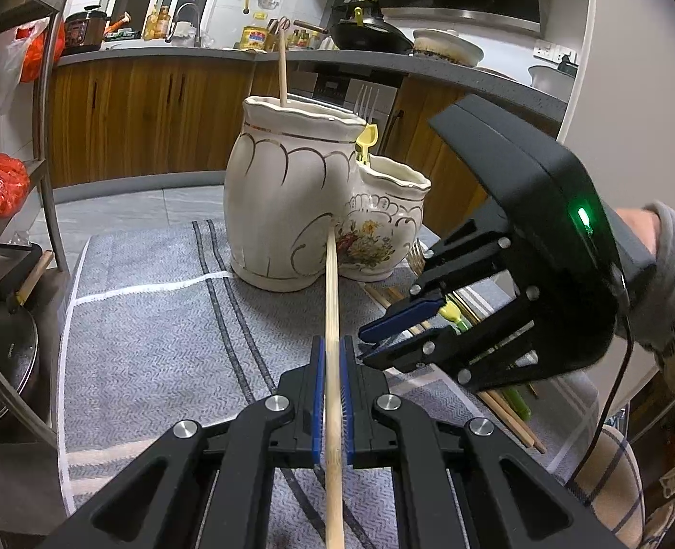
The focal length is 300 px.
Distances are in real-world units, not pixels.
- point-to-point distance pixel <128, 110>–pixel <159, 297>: 143.1 cm.
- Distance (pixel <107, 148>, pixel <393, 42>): 138.9 cm.
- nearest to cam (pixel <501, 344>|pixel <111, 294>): Pixel <501, 344>.
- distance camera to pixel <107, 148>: 102.1 cm.
